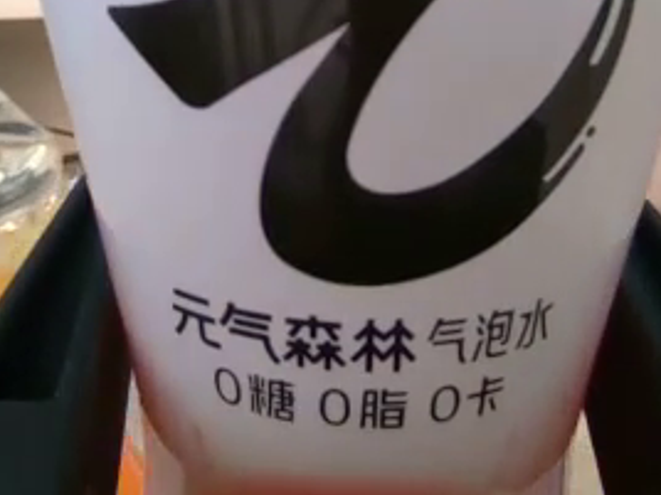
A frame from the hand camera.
range to pixel [136, 11]:
6cm
pixel [408, 264] to pixel [136, 11] straight line:
3cm
pixel [452, 252] → pixel [610, 237] length:
2cm
point-to-point distance pixel [398, 370]–pixel [578, 153]:
3cm
pixel [578, 153] range from camera:
7cm
pixel [543, 395] depth value:
9cm
distance from camera to pixel [398, 370]:
8cm
